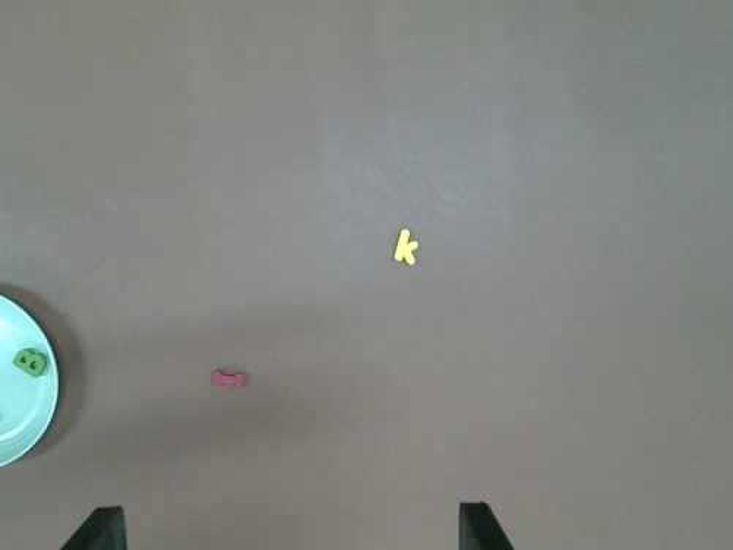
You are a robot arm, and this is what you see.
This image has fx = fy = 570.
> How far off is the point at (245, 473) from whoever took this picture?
Roughly 61 cm from the viewpoint.
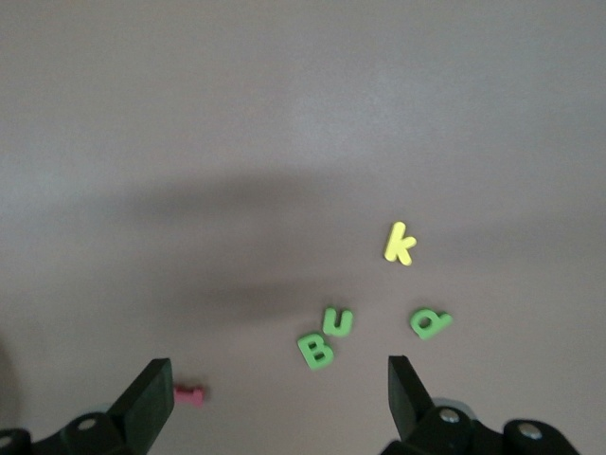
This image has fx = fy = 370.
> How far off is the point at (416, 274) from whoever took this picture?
Roughly 31 cm from the viewpoint.
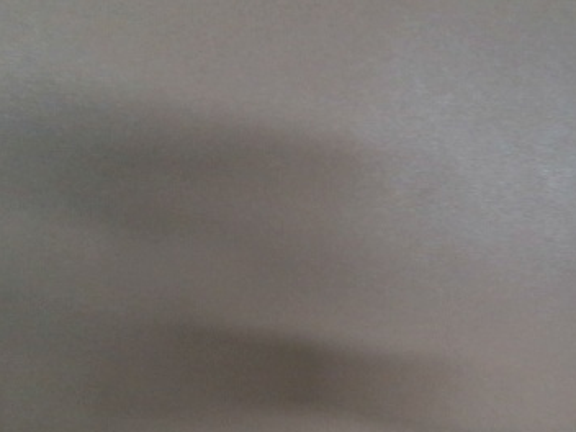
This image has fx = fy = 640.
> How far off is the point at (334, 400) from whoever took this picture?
Roughly 24 cm from the viewpoint.
